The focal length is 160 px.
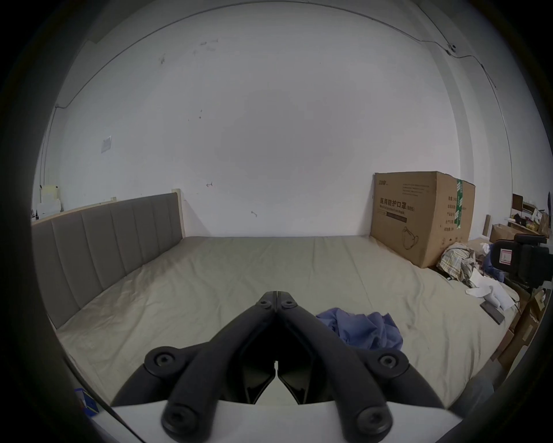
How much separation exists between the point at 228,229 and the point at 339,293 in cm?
90.9

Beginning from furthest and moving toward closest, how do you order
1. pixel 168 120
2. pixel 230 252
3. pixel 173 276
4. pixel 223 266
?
pixel 168 120, pixel 230 252, pixel 223 266, pixel 173 276

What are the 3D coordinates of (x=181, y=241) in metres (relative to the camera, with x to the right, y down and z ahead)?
(-0.702, 0.143, 1.065)

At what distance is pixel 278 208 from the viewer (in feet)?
3.77

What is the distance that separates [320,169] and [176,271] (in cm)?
106.6

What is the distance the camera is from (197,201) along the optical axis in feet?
3.74

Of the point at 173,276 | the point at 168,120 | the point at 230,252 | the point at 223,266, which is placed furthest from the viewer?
the point at 168,120

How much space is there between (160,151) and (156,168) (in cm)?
14.7

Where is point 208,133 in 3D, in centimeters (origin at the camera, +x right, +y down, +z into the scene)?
(-50.7, -65.6, 102.4)

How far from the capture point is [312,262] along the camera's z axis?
763 mm

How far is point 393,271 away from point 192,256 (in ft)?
3.36

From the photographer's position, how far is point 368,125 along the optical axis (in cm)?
97.6

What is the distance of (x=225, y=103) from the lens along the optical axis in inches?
38.08

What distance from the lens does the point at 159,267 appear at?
66.1cm

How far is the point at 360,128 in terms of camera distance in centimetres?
98.8

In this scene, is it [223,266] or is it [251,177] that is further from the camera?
[251,177]

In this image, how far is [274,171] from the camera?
109.2 centimetres

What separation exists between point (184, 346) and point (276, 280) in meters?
0.41

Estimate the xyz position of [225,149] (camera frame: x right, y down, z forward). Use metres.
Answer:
(-0.367, -0.517, 1.056)

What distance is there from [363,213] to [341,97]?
0.91 metres

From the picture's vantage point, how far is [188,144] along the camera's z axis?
40.93 inches

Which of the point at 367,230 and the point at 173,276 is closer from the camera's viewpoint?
the point at 173,276

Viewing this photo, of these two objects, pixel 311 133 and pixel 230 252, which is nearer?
pixel 230 252
